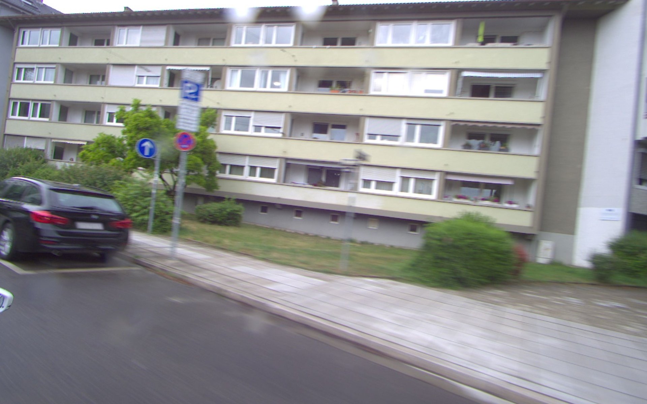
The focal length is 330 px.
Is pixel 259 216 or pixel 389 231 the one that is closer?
pixel 389 231

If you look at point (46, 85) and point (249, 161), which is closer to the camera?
point (249, 161)

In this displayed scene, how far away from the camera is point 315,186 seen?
2130cm

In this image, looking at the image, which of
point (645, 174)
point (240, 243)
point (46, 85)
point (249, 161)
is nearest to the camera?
point (240, 243)

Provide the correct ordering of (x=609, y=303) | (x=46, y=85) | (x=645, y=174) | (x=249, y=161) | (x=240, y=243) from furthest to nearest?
(x=46, y=85) → (x=249, y=161) → (x=645, y=174) → (x=240, y=243) → (x=609, y=303)

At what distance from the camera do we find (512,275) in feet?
31.5

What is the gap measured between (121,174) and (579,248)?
2165cm

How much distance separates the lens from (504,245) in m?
8.71

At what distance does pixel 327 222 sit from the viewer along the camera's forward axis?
20375mm

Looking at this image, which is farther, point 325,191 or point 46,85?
point 46,85

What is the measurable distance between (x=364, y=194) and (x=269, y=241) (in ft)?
26.8

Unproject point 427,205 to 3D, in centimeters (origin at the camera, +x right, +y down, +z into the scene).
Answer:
(566, -32, 1833)

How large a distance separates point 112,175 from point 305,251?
836 centimetres

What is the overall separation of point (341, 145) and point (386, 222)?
509cm

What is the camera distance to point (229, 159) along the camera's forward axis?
2146cm

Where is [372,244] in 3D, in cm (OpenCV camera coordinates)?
(265, 180, 1844)

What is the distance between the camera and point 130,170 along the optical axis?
14.1 m

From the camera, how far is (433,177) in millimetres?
18405

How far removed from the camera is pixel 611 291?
1022 centimetres

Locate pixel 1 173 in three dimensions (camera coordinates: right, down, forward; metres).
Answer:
(-18.34, -2.03, 18.82)

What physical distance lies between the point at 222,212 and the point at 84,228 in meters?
10.5

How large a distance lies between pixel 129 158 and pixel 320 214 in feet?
34.4

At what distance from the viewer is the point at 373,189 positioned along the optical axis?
63.1ft
